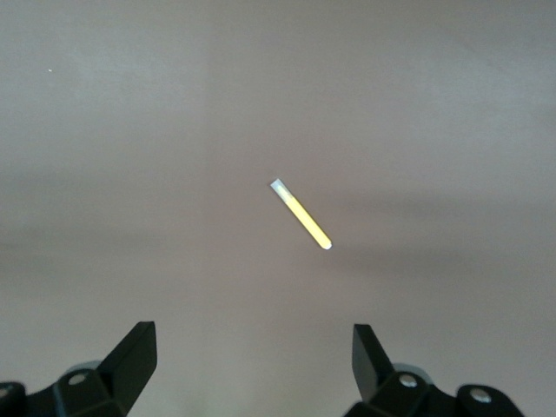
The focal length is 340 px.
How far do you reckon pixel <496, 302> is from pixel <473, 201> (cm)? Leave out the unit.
18.3

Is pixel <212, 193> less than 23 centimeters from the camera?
no

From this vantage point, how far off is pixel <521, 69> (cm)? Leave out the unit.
45.6

